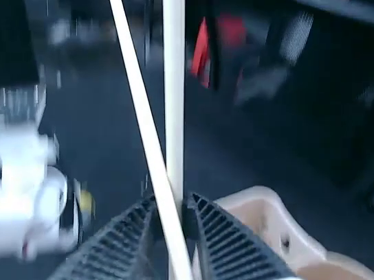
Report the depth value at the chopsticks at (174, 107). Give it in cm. 12.5 cm
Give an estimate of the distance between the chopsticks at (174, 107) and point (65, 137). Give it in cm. 39.5 cm
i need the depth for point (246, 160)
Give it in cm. 48.9 cm
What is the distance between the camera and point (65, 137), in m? 0.477 m
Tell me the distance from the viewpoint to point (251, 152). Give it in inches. 19.8 in
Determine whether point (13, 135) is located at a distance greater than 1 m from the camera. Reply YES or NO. NO
